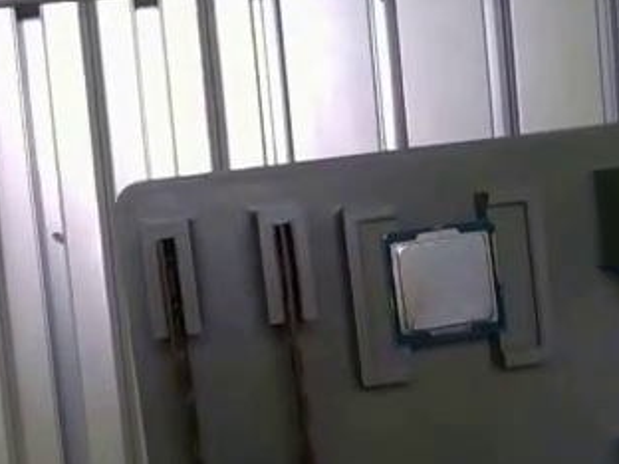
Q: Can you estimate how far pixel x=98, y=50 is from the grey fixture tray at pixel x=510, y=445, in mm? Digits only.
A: 194
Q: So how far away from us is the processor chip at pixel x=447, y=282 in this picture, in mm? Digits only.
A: 258
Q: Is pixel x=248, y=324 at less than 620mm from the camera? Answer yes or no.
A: Yes
